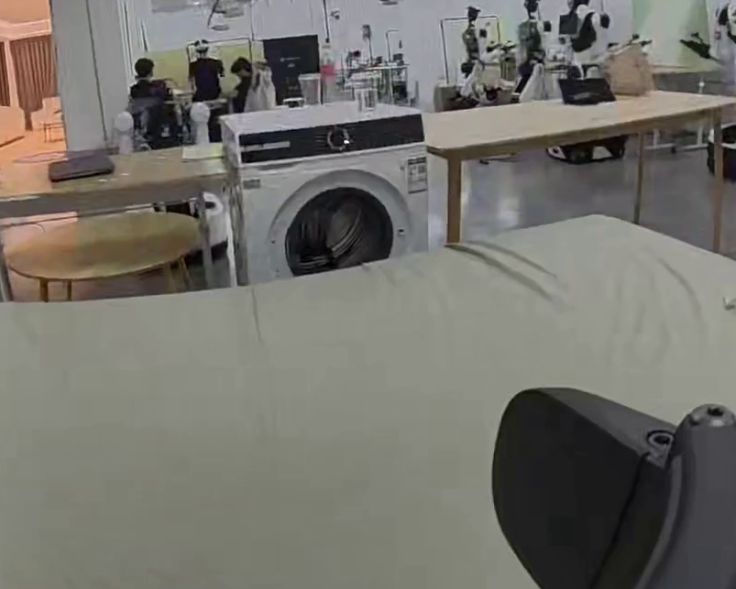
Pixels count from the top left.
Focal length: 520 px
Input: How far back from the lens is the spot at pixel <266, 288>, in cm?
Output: Approximately 111.2 cm.
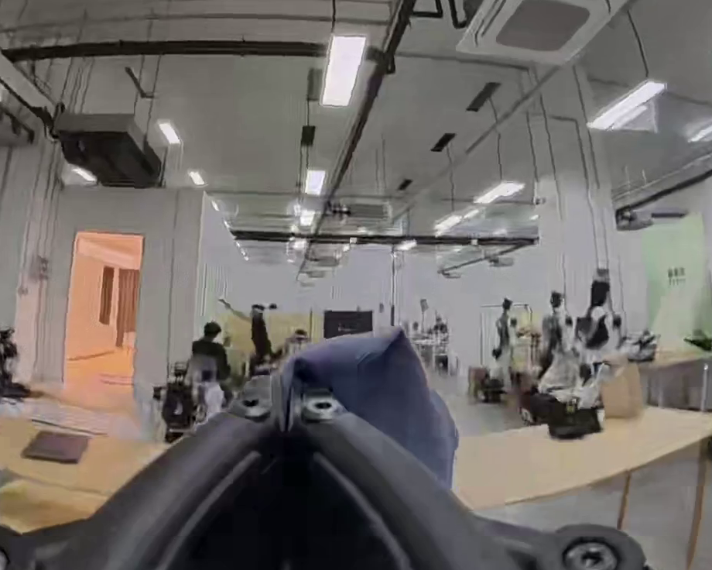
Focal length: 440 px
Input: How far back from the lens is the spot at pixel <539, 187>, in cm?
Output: Approximately 664.8 cm.
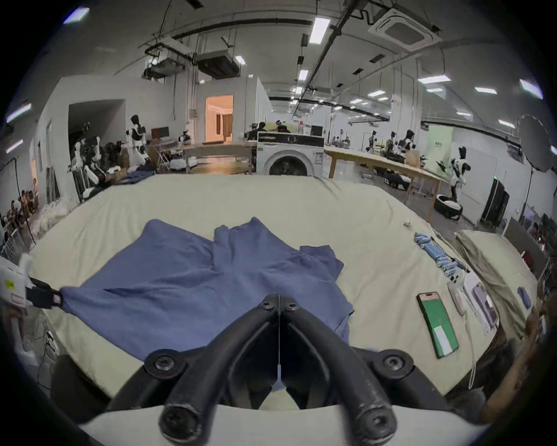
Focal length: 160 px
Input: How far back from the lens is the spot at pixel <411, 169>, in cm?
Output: Approximately 129.4 cm.
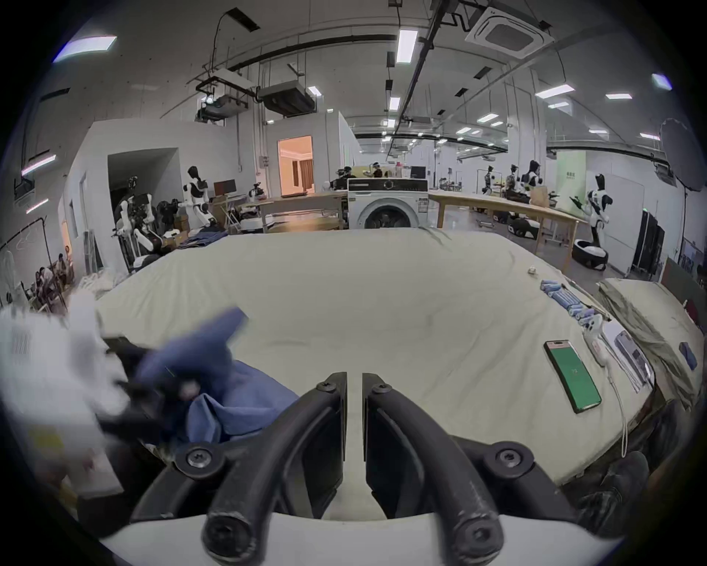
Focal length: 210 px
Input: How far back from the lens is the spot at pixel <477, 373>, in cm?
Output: Approximately 26.5 cm.
